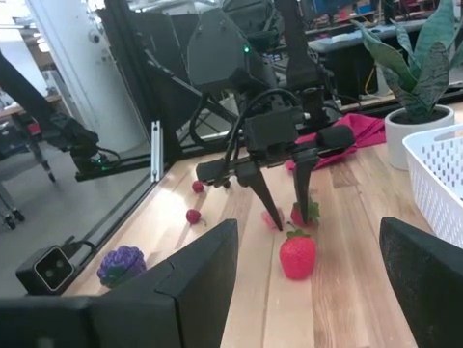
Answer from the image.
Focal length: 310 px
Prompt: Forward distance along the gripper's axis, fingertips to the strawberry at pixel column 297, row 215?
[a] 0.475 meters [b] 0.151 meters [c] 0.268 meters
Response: [c]

